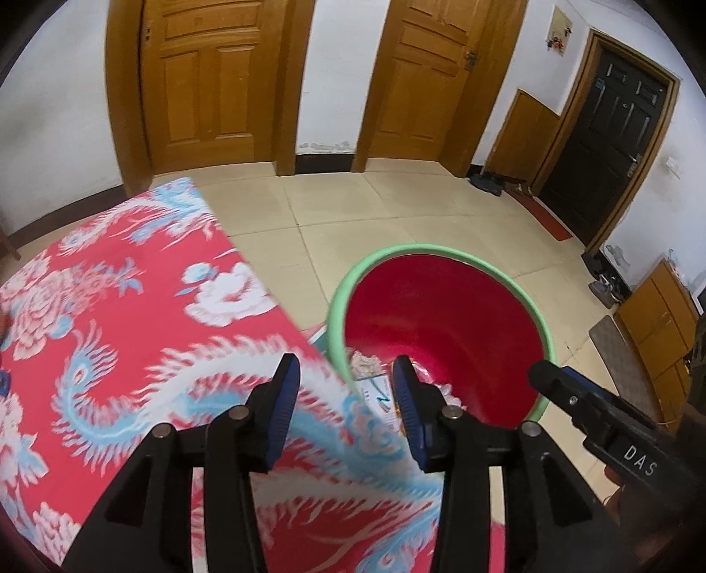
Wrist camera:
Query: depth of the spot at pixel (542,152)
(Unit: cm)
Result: 179.0 cm
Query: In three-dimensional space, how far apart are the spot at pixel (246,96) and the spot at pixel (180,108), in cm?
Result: 39.2 cm
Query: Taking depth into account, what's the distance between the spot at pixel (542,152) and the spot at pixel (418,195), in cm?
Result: 157.2 cm
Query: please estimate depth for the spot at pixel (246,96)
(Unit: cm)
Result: 112.1 cm
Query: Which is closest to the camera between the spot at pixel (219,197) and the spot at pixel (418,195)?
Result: the spot at pixel (219,197)
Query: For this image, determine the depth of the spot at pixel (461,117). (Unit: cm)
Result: 159.4 cm
